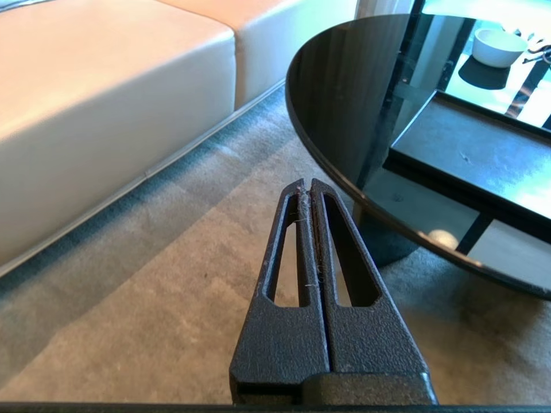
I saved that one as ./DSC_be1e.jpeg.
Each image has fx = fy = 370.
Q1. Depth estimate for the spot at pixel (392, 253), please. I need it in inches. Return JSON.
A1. {"value_in": 38.0}

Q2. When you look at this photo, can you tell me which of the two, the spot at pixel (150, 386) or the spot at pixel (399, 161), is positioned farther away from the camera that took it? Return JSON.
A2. {"value": "spot at pixel (150, 386)"}

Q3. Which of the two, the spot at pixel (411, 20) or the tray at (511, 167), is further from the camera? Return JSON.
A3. {"value": "spot at pixel (411, 20)"}

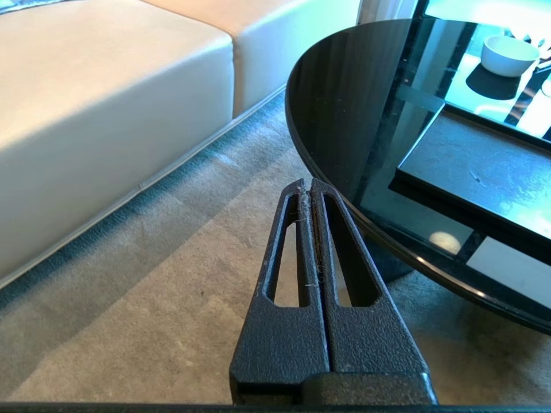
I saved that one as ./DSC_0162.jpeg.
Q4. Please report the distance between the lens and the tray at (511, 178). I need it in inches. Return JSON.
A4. {"value_in": 22.6}

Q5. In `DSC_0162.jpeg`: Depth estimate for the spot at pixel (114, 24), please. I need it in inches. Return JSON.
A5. {"value_in": 35.9}

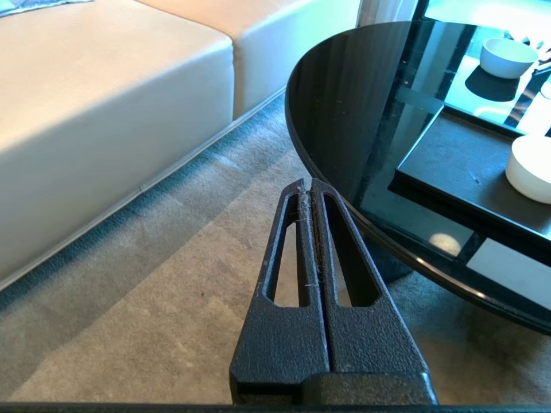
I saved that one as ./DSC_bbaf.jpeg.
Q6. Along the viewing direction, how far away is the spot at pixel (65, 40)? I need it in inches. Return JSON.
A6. {"value_in": 33.3}

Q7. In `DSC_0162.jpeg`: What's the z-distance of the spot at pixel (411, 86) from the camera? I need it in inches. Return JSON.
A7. {"value_in": 30.5}

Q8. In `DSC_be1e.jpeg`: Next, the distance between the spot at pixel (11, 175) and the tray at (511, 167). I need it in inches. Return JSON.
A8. {"value_in": 33.5}

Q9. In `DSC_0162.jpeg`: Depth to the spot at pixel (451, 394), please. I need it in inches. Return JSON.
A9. {"value_in": 30.4}

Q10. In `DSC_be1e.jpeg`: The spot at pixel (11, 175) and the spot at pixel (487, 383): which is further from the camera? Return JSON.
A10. {"value": "spot at pixel (487, 383)"}

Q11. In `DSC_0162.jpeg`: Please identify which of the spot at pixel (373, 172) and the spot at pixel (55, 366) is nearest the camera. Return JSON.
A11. {"value": "spot at pixel (373, 172)"}

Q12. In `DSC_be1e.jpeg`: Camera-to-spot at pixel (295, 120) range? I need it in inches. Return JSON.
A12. {"value_in": 26.5}

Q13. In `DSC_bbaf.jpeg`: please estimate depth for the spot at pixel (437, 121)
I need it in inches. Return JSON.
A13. {"value_in": 26.8}

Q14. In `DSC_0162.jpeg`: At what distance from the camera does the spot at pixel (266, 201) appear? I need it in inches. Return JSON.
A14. {"value_in": 44.8}

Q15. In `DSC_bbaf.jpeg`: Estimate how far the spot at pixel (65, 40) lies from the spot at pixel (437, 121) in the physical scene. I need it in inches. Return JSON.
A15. {"value_in": 32.1}

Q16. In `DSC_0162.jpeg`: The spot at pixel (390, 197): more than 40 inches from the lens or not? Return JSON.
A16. {"value": false}

